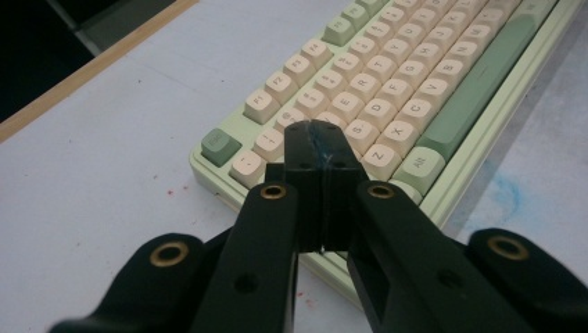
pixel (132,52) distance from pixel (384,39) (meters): 0.306
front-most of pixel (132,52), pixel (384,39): pixel (384,39)
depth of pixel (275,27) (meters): 0.314
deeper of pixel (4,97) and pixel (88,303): pixel (4,97)
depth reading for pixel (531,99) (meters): 0.186
